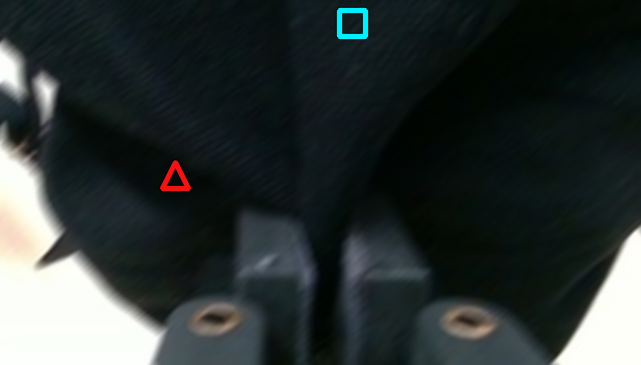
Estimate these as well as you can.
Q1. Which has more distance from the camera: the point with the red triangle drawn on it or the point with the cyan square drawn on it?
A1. point with the red triangle drawn on it

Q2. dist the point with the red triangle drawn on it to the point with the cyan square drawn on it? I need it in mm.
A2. 45

